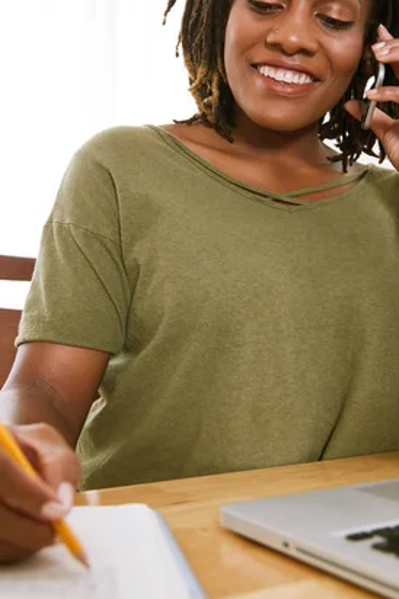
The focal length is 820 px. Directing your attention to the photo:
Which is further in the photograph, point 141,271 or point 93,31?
point 93,31

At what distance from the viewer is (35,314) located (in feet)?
2.80

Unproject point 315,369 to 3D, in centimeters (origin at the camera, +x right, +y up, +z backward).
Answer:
(13, -8, -94)

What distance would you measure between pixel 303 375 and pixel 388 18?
569 mm

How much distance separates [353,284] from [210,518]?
48 centimetres

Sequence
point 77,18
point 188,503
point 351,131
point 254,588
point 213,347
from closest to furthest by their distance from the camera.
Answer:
point 254,588, point 188,503, point 213,347, point 351,131, point 77,18

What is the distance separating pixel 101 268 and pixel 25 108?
317cm

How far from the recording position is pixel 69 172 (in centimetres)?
97

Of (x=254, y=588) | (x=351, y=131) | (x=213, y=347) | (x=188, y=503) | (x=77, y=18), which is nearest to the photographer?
(x=254, y=588)

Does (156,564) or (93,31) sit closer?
(156,564)

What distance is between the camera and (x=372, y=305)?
99 centimetres

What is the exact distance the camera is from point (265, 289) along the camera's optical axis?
92 centimetres

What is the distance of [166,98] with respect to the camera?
4319 millimetres

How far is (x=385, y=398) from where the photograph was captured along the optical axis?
992 millimetres

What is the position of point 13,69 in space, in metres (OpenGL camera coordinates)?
(-0.87, 1.08, -3.84)

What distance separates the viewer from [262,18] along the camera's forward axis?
1.00 m

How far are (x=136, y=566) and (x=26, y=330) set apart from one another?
17.4 inches

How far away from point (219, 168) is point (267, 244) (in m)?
0.13

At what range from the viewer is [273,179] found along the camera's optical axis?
1.08 meters

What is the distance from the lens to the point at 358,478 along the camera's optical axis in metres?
0.74

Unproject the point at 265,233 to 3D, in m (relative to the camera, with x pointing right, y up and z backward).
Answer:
(0.08, 0.08, -0.96)

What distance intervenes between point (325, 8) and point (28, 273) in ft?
1.69
